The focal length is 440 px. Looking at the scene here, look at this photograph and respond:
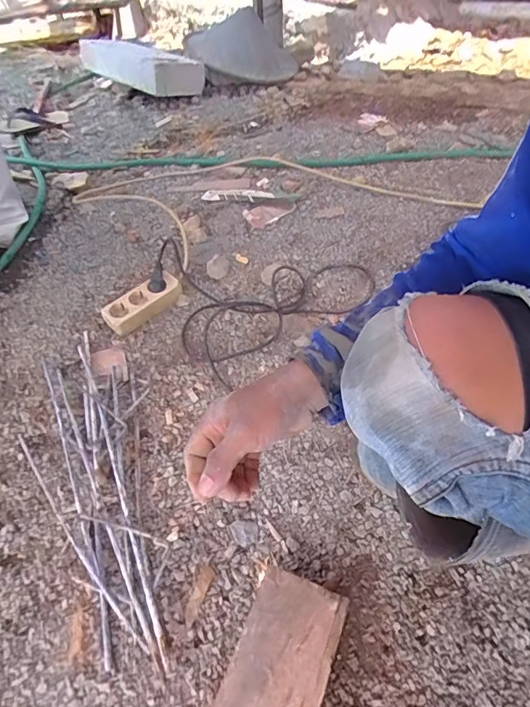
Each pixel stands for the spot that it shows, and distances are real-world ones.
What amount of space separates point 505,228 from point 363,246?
683 mm

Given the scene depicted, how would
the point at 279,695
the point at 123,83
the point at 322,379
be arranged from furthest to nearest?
1. the point at 123,83
2. the point at 279,695
3. the point at 322,379

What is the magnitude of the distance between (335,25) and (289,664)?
2.68 m

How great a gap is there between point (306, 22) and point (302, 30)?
0.04m

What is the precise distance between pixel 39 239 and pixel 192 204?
383 millimetres

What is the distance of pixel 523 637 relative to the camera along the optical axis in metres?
0.49

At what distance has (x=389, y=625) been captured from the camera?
0.51 m

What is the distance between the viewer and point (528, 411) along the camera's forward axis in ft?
0.82

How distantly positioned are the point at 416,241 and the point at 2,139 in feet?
4.00

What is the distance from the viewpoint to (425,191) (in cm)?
110.3

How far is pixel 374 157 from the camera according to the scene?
4.123ft

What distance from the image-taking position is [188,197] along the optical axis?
1.18 meters

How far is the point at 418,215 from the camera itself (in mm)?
1037

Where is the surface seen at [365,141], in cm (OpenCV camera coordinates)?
(30.4, -63.9, 134.4)

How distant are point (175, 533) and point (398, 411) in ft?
1.45

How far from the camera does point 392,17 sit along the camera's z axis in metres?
2.31

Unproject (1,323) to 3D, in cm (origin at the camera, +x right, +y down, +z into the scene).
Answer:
(-52.3, -6.0, 88.4)

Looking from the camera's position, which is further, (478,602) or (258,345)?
(258,345)

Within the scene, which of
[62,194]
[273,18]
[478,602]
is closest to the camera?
[478,602]

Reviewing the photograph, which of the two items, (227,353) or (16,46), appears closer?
(227,353)

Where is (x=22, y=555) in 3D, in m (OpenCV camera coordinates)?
(-0.323, 0.270, 0.593)

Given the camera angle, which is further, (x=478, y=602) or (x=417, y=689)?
(x=478, y=602)

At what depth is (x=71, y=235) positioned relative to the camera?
107.8 cm
